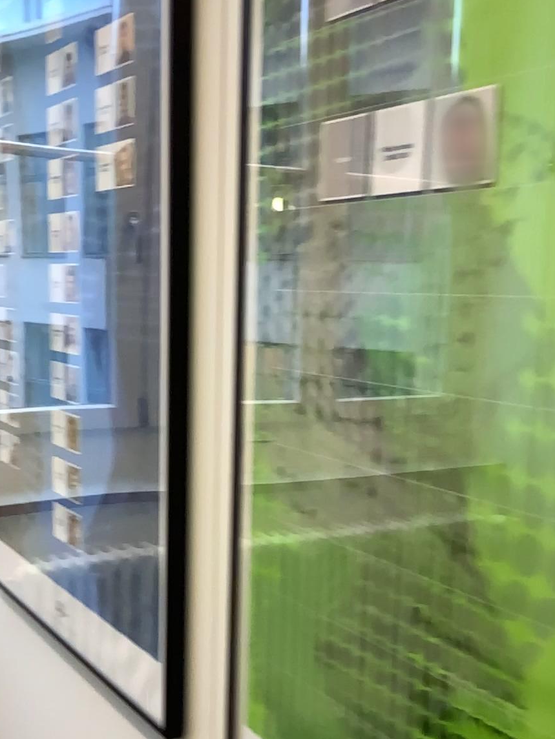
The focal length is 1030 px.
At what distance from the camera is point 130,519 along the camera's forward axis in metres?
1.49

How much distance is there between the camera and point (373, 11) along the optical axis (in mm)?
971

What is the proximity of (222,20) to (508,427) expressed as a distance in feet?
2.21

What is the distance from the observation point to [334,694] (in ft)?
3.42

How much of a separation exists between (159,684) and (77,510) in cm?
34

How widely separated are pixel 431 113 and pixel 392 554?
0.39 metres

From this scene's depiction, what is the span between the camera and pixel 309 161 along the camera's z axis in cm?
107

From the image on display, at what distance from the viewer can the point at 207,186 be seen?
128cm

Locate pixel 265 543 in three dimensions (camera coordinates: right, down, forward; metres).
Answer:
(-0.01, 0.20, 1.15)

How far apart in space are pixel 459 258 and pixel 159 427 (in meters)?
0.64

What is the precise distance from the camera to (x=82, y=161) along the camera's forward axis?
5.31 ft

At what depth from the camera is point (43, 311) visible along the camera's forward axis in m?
1.78

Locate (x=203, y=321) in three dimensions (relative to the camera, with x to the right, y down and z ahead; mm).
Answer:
(-94, -61, 1313)

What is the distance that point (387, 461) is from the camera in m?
0.96

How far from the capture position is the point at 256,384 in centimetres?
114

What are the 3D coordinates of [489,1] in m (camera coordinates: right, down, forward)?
(0.17, -0.29, 0.84)
